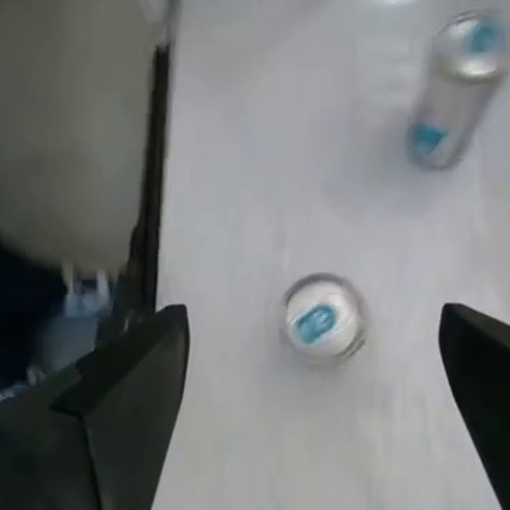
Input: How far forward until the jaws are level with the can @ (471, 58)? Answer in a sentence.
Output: Along where the gripper points, the separation between its tips and the can @ (471, 58) is 0.225 m.
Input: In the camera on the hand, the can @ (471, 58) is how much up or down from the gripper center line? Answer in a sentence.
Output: Seen from the wrist camera, the can @ (471, 58) sits off the gripper axis vertically, at 0.070 m up.
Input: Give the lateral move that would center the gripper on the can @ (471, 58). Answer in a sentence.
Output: To line the gripper up with the can @ (471, 58), it needs to move 0.116 m to the right.
